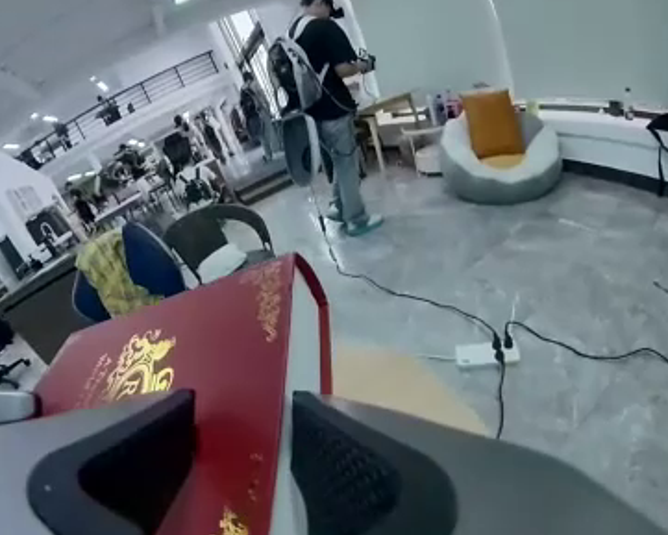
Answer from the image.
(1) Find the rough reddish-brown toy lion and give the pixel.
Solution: Rough reddish-brown toy lion not visible
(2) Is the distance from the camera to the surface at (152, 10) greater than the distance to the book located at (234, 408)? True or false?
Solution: True
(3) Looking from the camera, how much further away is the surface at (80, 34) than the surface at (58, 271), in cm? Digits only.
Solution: 51
